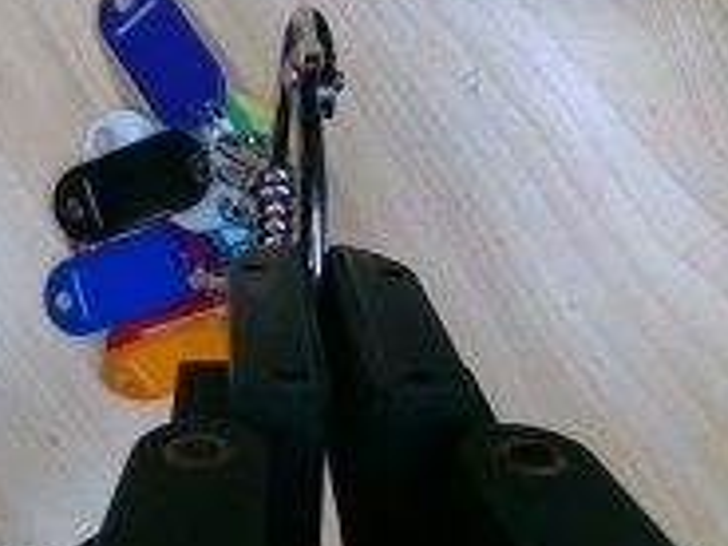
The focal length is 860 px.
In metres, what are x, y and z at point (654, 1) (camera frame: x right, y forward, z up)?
(0.083, 0.266, 0.079)

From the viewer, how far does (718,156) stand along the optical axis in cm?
28.0

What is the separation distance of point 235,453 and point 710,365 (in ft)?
0.831

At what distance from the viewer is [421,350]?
8.7 cm

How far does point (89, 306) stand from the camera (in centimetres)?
22.9

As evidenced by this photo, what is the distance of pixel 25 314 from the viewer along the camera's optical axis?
235 millimetres

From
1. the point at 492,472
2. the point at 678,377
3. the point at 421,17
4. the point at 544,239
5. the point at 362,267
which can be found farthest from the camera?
the point at 678,377

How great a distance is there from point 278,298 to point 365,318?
1.0cm

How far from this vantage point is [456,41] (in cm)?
25.3

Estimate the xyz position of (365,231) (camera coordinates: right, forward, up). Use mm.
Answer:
(0, 256, 12)

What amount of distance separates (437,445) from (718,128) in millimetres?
230

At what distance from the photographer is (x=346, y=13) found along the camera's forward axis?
243 millimetres

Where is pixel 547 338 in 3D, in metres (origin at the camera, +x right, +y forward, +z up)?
(0.056, 0.278, -0.020)

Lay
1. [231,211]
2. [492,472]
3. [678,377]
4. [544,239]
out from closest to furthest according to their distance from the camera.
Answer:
[492,472], [231,211], [544,239], [678,377]

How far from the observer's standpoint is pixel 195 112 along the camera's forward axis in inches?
8.90

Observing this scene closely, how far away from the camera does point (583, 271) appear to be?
0.277 metres

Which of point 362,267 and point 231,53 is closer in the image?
point 362,267

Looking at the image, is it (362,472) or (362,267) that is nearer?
(362,472)

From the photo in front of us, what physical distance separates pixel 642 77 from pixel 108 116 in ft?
0.516

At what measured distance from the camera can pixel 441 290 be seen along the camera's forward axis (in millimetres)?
266

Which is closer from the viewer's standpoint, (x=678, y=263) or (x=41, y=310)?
(x=41, y=310)

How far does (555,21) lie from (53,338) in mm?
172

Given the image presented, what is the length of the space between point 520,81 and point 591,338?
8.3 cm
